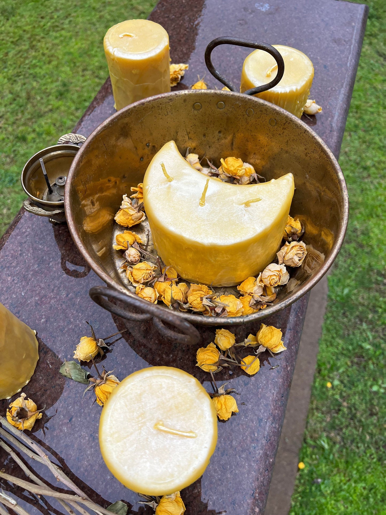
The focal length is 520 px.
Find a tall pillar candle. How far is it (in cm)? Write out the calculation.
Pixel: (158, 430)
Opposite edges: (144, 493), (171, 366)
Size in pixels = sqrt((171 - 144)^2 + (493 - 366)^2) = 130 px
Actual size: about 7.4 cm
Depth = focal length * actual size / size in pixels = 520 * 7.4 / 130 = 29.6 cm
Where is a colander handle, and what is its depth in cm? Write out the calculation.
Pixel: (147, 315)
Opposite edges: (90, 289), (199, 338)
Size in pixels = sqrt((199 - 90)^2 + (338 - 289)^2) = 120 px
Actual size: about 6.5 cm
Depth = focal length * actual size / size in pixels = 520 * 6.5 / 120 = 28.2 cm
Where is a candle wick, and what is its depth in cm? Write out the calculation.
Pixel: (174, 431)
Opposite edges: (154, 425), (196, 437)
Size in pixels = sqrt((196 - 154)^2 + (437 - 425)^2) = 44 px
Actual size: about 2.5 cm
Depth = focal length * actual size / size in pixels = 520 * 2.5 / 44 = 29.5 cm
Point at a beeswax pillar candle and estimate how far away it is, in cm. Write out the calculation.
Pixel: (213, 220)
Opposite edges: (144, 192), (278, 246)
Size in pixels = sqrt((278 - 144)^2 + (246 - 192)^2) = 144 px
Actual size: about 9.6 cm
Depth = focal length * actual size / size in pixels = 520 * 9.6 / 144 = 34.7 cm
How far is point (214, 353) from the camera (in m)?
0.359
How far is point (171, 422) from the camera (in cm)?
29.7
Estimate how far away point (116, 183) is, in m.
0.404
